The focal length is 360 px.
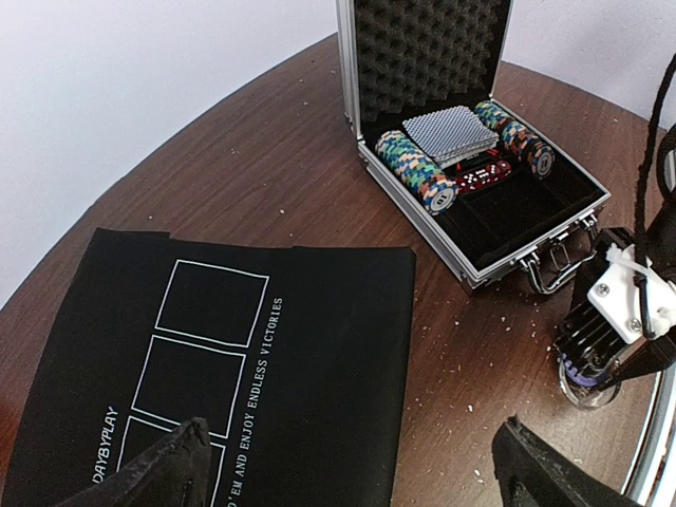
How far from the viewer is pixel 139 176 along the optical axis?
45.0 centimetres

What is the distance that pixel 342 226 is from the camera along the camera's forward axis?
0.35m

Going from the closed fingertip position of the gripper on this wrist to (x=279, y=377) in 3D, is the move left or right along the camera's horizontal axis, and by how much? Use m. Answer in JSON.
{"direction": "left", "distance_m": 0.054}

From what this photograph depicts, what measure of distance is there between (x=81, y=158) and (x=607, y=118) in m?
0.82

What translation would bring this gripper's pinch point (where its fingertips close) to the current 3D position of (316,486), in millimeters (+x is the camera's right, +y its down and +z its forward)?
(-23, 104, 122)

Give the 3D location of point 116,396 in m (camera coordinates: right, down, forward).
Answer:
(-0.210, 0.121, 0.261)

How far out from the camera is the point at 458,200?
0.34 metres

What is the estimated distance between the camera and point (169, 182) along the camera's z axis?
16.98 inches

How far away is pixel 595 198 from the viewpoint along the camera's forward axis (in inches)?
12.11

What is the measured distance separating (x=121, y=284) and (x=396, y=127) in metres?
0.34

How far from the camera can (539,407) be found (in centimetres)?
23.6

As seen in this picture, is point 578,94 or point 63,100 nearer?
point 63,100

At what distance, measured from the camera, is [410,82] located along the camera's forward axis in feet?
1.18

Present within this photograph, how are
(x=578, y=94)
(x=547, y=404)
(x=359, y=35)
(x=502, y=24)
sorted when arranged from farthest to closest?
(x=578, y=94), (x=502, y=24), (x=359, y=35), (x=547, y=404)

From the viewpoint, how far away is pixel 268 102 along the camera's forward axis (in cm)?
51.5

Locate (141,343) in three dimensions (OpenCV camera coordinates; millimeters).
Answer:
(-193, 74, 287)

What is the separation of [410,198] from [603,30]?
1.703 ft

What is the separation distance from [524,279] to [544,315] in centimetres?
3.9

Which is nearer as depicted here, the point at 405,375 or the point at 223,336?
the point at 405,375

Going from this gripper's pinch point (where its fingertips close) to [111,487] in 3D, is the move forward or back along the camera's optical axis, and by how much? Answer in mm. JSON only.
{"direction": "back", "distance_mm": 40}

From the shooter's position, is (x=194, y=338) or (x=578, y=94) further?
(x=578, y=94)

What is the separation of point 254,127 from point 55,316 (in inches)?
14.68

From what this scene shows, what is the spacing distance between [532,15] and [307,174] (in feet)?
1.72

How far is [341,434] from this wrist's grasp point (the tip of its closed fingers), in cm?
15.8

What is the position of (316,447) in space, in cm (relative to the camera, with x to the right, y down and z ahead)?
(-2.3, 13.2, 23.2)

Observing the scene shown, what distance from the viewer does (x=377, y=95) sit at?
1.179ft

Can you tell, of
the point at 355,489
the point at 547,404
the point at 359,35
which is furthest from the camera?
the point at 359,35
